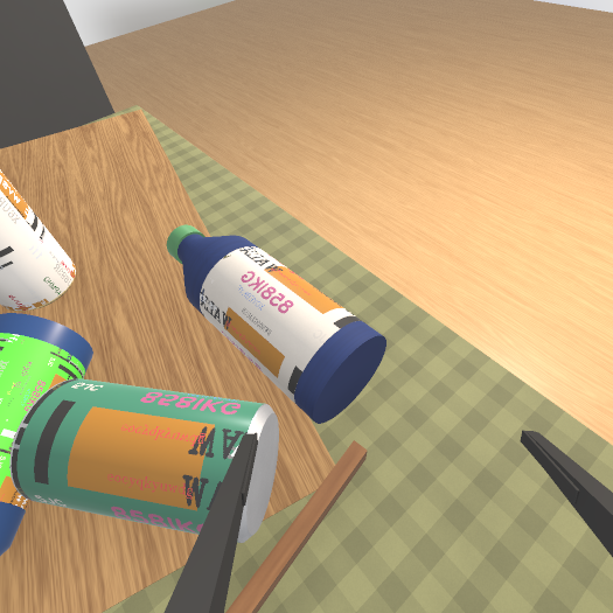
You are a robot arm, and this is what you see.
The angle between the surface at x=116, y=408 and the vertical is 72 degrees.
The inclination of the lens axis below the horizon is 51 degrees.
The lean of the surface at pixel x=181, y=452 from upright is 80 degrees.
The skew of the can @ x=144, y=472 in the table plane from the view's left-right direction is 10 degrees.
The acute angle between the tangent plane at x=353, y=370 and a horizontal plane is 90 degrees.
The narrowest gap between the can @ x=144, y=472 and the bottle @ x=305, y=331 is 13 mm.
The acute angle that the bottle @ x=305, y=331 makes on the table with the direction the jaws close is 46 degrees.
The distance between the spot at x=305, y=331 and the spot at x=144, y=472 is 103 mm.
